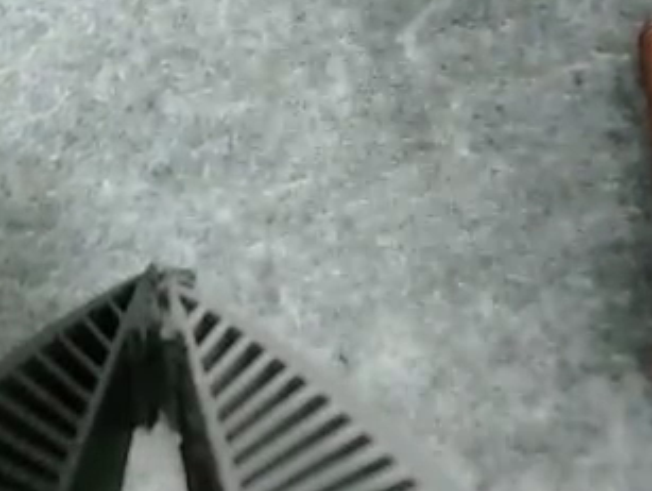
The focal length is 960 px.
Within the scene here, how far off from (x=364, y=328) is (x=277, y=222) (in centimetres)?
2.5

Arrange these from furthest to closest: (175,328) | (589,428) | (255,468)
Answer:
(589,428) > (175,328) > (255,468)

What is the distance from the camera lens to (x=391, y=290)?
177mm

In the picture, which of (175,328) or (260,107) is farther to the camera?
(260,107)

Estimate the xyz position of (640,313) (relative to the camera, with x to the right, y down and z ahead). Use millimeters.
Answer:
(54, 11, 178)

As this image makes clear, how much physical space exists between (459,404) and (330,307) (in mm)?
27

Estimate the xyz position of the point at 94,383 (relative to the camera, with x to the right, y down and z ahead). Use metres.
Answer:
(-0.026, 0.016, 0.109)

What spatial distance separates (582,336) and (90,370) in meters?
0.10

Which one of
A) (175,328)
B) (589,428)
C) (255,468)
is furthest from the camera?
(589,428)

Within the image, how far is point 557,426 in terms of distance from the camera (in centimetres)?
17.2

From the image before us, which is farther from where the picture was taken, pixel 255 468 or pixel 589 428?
pixel 589 428

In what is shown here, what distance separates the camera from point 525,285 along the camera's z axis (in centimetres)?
17.8

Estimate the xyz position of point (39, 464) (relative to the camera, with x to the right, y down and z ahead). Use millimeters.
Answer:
(-28, 21, 93)

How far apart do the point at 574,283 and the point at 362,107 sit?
0.162 ft

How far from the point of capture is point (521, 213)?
18.1 cm

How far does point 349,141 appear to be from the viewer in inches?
7.24

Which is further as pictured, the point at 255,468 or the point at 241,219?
the point at 241,219

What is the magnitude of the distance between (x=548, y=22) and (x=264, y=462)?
0.13 metres

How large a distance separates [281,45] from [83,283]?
6.1 cm

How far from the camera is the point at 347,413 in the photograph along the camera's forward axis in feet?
0.33

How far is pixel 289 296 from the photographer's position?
0.18m

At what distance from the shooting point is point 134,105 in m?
0.18

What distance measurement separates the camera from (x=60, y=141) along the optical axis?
0.600 feet
